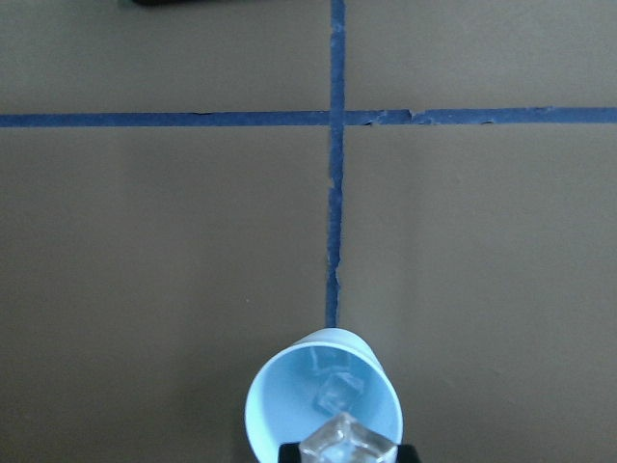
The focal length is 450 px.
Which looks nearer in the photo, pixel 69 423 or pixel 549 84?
pixel 549 84

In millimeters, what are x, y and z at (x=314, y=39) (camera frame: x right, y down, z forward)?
(3, -130, 303)

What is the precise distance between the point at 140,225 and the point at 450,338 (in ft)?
0.750

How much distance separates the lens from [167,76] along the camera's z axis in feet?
1.046

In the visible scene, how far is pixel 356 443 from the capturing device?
15.0cm

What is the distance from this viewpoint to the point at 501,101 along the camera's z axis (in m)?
0.285

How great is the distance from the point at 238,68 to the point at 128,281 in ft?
0.560

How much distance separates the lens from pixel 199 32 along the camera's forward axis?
1.034ft

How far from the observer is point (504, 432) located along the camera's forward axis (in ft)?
0.935

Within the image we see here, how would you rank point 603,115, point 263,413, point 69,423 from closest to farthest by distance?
point 263,413 → point 603,115 → point 69,423

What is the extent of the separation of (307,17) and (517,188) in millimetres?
180

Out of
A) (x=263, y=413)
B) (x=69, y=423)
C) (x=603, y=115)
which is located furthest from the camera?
(x=69, y=423)

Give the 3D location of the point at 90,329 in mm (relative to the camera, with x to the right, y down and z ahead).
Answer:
(-161, 73, 327)

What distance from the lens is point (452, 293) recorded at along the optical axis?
29.0 cm

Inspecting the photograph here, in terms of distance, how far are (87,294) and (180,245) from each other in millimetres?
81

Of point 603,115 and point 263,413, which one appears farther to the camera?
point 603,115

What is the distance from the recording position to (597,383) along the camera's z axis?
277 millimetres

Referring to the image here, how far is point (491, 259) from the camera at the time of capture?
286mm

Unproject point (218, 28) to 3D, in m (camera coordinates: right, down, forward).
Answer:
(-0.064, -0.142, 0.313)

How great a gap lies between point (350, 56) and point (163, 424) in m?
0.289

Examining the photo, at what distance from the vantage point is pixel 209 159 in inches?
12.36

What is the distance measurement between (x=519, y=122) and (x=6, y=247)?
1.236 ft
